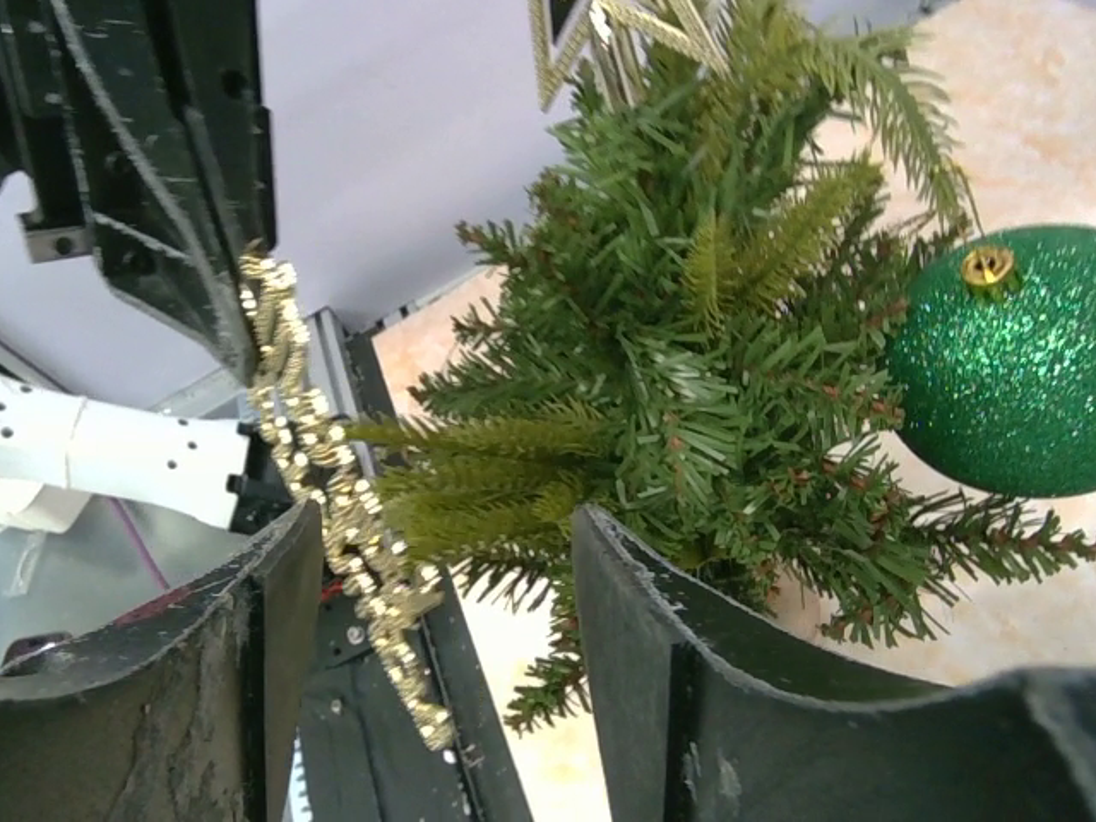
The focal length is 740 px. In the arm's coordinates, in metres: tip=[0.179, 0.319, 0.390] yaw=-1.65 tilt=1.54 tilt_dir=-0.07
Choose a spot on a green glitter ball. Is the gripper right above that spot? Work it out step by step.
Green glitter ball: at (1043, 346)
Spot straight below the gripper: below the picture
Error right in the picture ≈ 0.137 m
Error up in the picture ≈ 0.049 m
Picture right, in the arm's axes = (cos(yaw), sin(yaw)) = (cos(-1.65), sin(-1.65)) = (-0.079, -0.997)
Picture up, in the arm's axes = (-sin(yaw), cos(yaw)) = (0.997, -0.079)
Move = error right × picture right + error up × picture up = 0.137 × (-0.079, -0.997) + 0.049 × (0.997, -0.079) = (0.038, -0.140) m
New position = tip + move = (0.179, 0.319) + (0.038, -0.140) = (0.217, 0.179) m
Distance to move = √(0.038² + (-0.140)²) = 0.145 m
Lined up (within 0.02 m)? 0.145 ≥ 0.02, so no
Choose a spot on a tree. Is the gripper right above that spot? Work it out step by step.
Tree: at (665, 389)
Spot straight below the gripper: below the picture
Error right in the picture ≈ 0.045 m
Error up in the picture ≈ 0.069 m
Picture right, in the arm's axes = (cos(yaw), sin(yaw)) = (cos(-1.65), sin(-1.65)) = (-0.079, -0.997)
Picture up, in the arm's axes = (-sin(yaw), cos(yaw)) = (0.997, -0.079)
Move = error right × picture right + error up × picture up = 0.045 × (-0.079, -0.997) + 0.069 × (0.997, -0.079) = (0.065, -0.050) m
New position = tip + move = (0.179, 0.319) + (0.065, -0.050) = (0.244, 0.269) m
Distance to move = √(0.065² + (-0.050)²) = 0.082 m
Lined up (within 0.02 m)? 0.082 ≥ 0.02, so no
